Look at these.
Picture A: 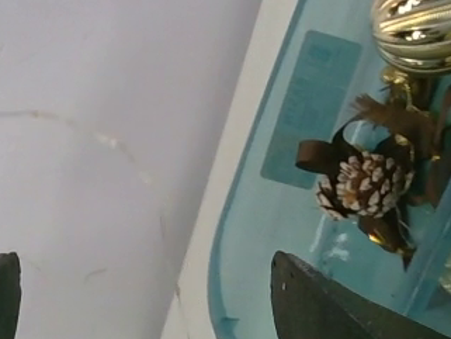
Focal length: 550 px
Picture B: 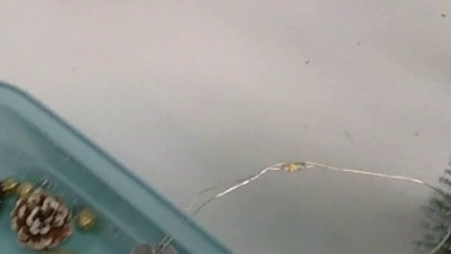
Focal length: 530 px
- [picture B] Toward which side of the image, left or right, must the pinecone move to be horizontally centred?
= right
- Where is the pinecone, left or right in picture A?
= right
